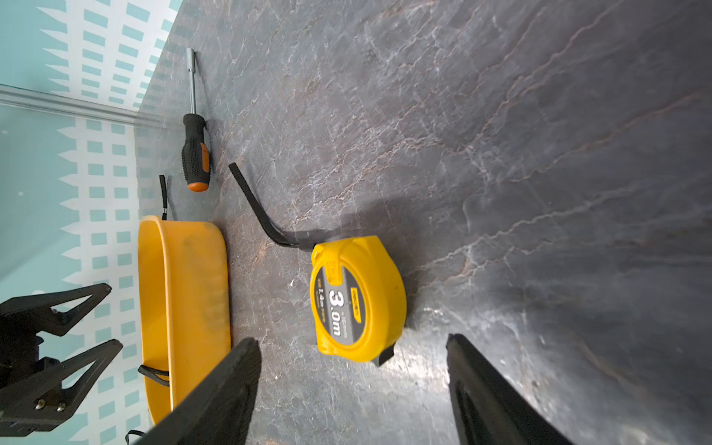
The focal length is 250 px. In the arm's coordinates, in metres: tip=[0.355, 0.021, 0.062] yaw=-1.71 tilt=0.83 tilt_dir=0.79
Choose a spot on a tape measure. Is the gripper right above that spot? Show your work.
Tape measure: at (359, 300)
Spot straight below the gripper: (396, 328)
Error right in the picture ≈ -0.016 m
Error up in the picture ≈ 0.011 m
Picture right, in the arm's axes = (cos(yaw), sin(yaw)) = (cos(-1.71), sin(-1.71)) = (-0.139, -0.990)
Picture up, in the arm's axes = (-sin(yaw), cos(yaw)) = (0.990, -0.139)
Move = error right × picture right + error up × picture up = -0.016 × (-0.139, -0.990) + 0.011 × (0.990, -0.139) = (0.013, 0.014) m
New position = tip + move = (0.355, 0.021) + (0.013, 0.014) = (0.368, 0.035) m
Length of the move = √(0.013² + 0.014²) = 0.019 m
Lined up (within 0.02 m)? 0.019 < 0.02, so yes
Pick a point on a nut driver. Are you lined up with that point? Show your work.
Nut driver: at (195, 154)
Spot straight below the gripper: (396, 328)
Error right in the picture ≈ -0.291 m
Error up in the picture ≈ 0.119 m
Picture right, in the arm's axes = (cos(yaw), sin(yaw)) = (cos(-1.71), sin(-1.71)) = (-0.139, -0.990)
Picture up, in the arm's axes = (-sin(yaw), cos(yaw)) = (0.990, -0.139)
Move = error right × picture right + error up × picture up = -0.291 × (-0.139, -0.990) + 0.119 × (0.990, -0.139) = (0.158, 0.272) m
New position = tip + move = (0.355, 0.021) + (0.158, 0.272) = (0.513, 0.293) m
Length of the move = √(0.158² + 0.272²) = 0.315 m
Lined up (within 0.02 m)? 0.315 ≥ 0.02, so no
